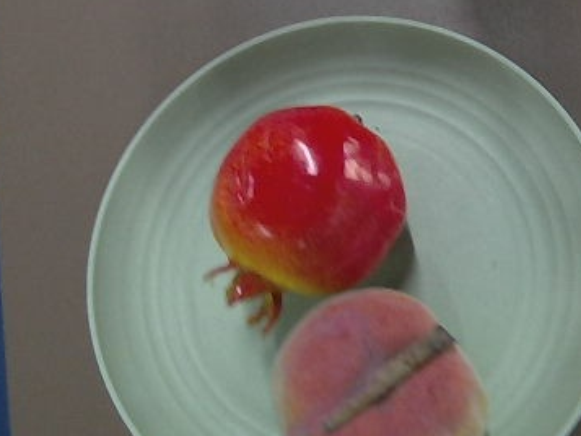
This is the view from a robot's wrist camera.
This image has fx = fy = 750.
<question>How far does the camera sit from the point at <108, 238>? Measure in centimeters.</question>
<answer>34.9cm</answer>
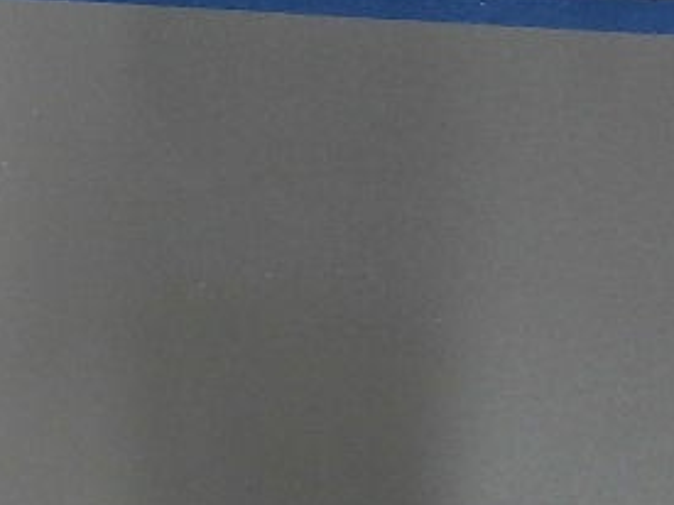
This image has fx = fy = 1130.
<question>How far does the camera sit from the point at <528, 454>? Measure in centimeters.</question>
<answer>32.8cm</answer>
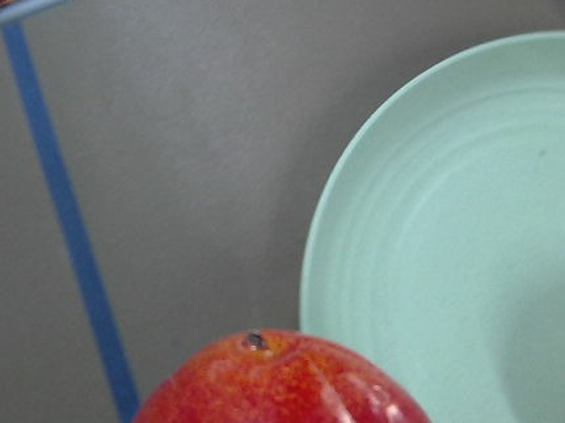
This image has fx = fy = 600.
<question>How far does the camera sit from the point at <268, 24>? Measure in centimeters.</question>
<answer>29.4cm</answer>
